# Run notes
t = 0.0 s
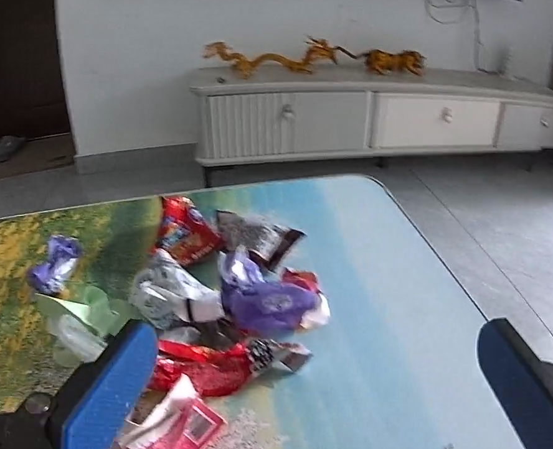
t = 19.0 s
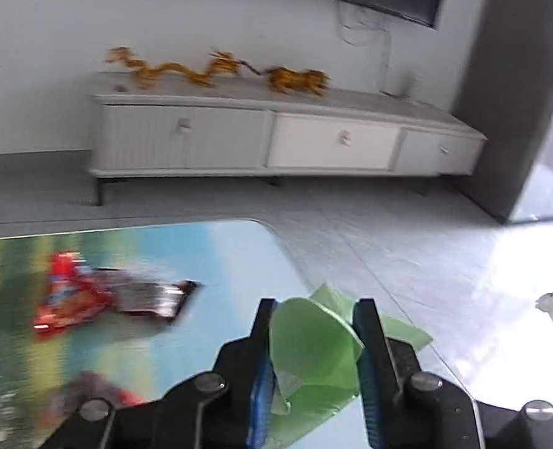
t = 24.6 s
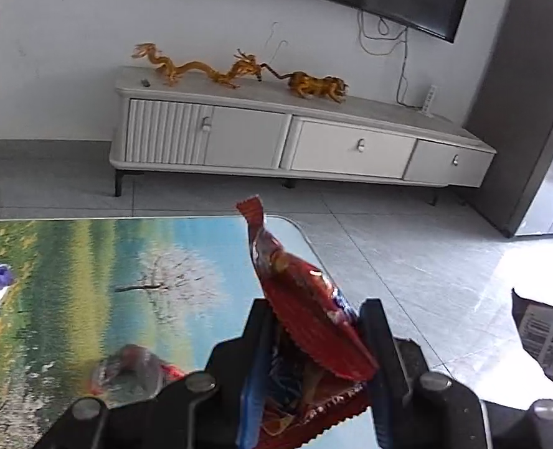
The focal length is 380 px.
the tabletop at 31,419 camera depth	0.234 m
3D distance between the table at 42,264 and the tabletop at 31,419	0.192 m
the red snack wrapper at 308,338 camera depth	0.094 m
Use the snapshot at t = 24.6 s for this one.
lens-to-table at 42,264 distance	0.376 m
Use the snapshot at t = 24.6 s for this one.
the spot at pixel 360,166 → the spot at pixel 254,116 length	0.544 m
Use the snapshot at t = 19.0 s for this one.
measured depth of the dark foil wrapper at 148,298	0.336 m
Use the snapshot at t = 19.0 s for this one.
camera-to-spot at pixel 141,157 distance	1.257 m
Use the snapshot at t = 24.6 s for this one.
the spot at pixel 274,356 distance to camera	0.106 m
